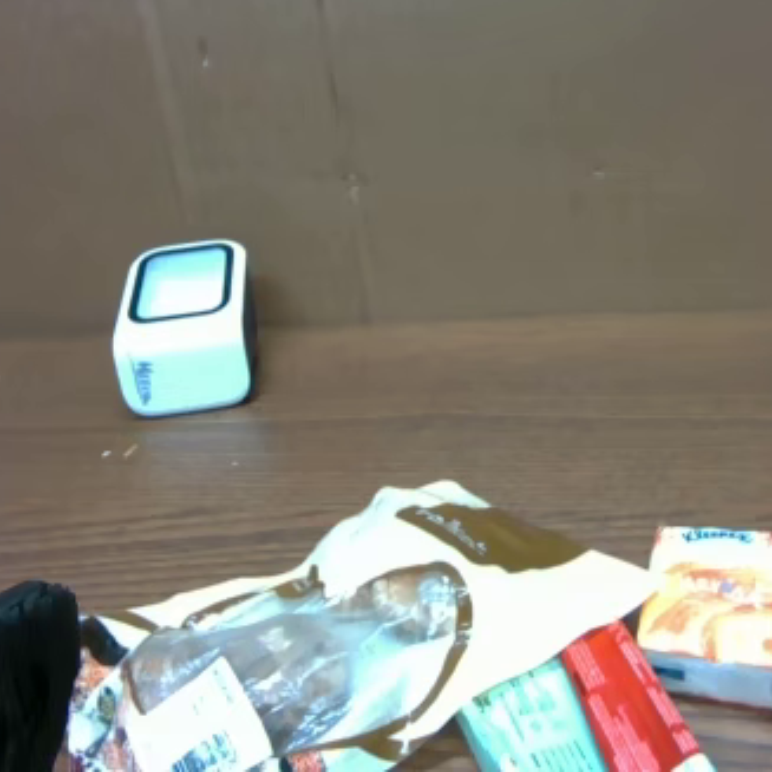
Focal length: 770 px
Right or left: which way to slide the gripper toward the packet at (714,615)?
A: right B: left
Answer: A
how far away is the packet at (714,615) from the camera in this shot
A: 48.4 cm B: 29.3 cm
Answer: B
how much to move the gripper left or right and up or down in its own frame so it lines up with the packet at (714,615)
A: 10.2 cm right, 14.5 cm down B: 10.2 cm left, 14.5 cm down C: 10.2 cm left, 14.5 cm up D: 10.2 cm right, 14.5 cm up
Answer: A
